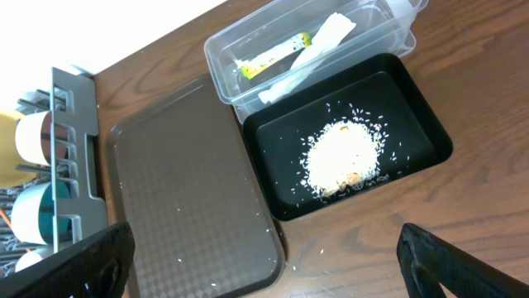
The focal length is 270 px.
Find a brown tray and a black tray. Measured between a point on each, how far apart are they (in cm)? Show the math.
Brown tray: pixel (190, 203), depth: about 49.7 cm
Black tray: pixel (375, 86), depth: about 44.1 cm
Difference across the image: about 37.9 cm
Depth difference = 49.7 - 44.1 = 5.6 cm
Total distance = sqrt(difference across the image^2 + depth difference^2) = sqrt(37.9^2 + 5.6^2) = 38.3 cm
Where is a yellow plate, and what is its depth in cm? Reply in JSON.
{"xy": [13, 177], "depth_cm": 54.7}
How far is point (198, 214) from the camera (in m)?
0.486
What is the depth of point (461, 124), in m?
0.390
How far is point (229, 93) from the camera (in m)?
0.448
